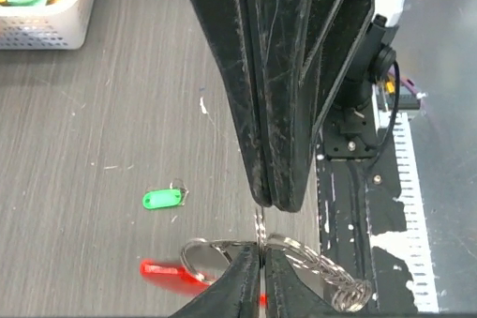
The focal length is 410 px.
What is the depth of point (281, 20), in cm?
9.6
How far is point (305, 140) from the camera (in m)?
0.123
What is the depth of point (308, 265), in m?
0.452
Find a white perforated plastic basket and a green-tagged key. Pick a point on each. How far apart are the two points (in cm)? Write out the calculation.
White perforated plastic basket: at (47, 27), depth ≈ 53.6 cm
Green-tagged key: at (163, 198), depth ≈ 50.2 cm
Gap across the image ≈ 28.2 cm
Depth gap = 53.6 - 50.2 = 3.4 cm
Distance = sqrt(gap across the image^2 + depth gap^2) = sqrt(28.2^2 + 3.4^2) = 28.4 cm
